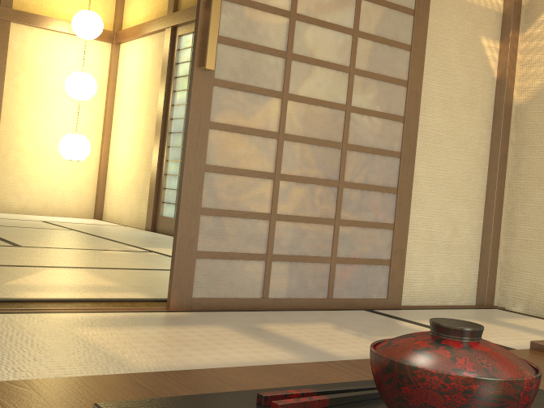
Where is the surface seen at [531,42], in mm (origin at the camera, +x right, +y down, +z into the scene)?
(1483, -924, 4122)

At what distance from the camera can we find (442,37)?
3.89 metres

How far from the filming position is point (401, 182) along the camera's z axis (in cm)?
363

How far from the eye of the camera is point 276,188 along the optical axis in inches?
126

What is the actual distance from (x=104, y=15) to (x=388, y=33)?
619 cm

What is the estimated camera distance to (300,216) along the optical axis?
3278mm

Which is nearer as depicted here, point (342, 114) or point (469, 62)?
point (342, 114)

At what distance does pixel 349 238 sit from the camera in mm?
3466

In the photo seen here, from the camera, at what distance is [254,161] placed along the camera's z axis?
312 centimetres

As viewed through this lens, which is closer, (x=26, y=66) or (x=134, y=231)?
(x=134, y=231)

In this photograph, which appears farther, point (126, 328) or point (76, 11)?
point (76, 11)

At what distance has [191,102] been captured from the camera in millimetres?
2914

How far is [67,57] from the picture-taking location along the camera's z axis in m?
8.67

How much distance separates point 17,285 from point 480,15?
285cm

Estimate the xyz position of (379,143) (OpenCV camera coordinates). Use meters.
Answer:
(0.53, -0.30, 3.54)

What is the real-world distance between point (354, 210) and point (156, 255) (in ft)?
6.82

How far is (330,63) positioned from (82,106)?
20.1 feet

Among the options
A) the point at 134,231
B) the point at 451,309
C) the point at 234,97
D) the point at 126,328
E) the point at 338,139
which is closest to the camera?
the point at 126,328

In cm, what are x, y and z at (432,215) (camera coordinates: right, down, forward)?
(87, 6, 393)

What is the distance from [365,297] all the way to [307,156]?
78 cm

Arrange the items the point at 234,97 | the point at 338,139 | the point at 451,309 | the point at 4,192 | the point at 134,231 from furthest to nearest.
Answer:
the point at 4,192 > the point at 134,231 > the point at 451,309 > the point at 338,139 > the point at 234,97

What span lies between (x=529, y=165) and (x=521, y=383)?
12.9 feet

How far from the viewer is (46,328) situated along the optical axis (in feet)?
7.59
